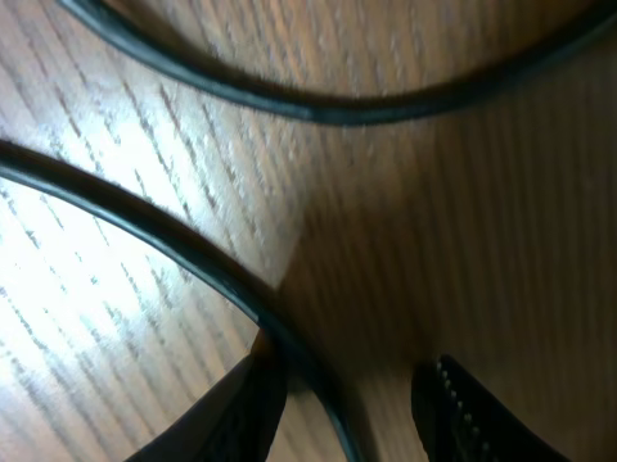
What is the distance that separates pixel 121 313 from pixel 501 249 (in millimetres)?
84

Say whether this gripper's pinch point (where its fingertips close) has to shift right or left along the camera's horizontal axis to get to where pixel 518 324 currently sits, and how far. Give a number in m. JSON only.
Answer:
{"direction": "right", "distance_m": 0.041}

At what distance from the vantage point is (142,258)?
8.9cm

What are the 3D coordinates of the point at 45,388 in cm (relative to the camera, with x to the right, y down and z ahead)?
(-5.9, 3.6, 10.0)

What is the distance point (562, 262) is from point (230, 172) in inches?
2.94

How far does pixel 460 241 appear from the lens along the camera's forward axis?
87 millimetres

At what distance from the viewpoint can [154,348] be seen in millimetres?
97

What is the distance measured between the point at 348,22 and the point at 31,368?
9.9cm

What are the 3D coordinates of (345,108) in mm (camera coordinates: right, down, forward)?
(7, -23, 77)

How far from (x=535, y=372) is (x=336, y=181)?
0.071 m

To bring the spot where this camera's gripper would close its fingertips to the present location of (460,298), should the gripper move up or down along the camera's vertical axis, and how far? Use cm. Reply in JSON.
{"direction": "up", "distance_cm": 1.9}

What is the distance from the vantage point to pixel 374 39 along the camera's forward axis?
7.3 cm

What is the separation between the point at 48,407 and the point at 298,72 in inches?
3.73

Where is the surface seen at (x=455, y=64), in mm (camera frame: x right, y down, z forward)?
(27, -31, 75)

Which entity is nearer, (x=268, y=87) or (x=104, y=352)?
(x=268, y=87)

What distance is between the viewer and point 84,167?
0.082m

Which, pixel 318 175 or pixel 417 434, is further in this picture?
pixel 417 434

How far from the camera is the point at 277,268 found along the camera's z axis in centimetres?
8.9

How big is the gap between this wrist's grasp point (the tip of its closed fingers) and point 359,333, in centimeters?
1.1

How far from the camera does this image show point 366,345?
96mm

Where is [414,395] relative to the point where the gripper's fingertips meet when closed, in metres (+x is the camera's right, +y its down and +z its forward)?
(0.017, 0.006, 0.004)

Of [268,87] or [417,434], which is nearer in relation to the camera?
[268,87]

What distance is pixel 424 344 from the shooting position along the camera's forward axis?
3.79 inches

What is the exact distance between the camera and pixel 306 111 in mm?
77

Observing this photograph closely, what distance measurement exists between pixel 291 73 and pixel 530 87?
1.79 inches
